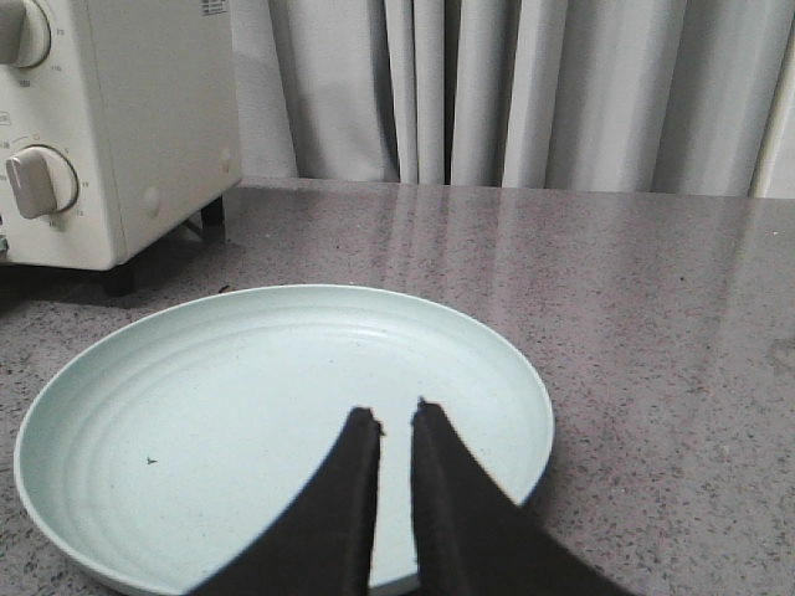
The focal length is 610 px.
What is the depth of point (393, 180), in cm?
68.9
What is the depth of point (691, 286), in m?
0.421
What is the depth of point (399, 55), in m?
0.617
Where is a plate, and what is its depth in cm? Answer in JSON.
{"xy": [175, 437], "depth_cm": 25.2}
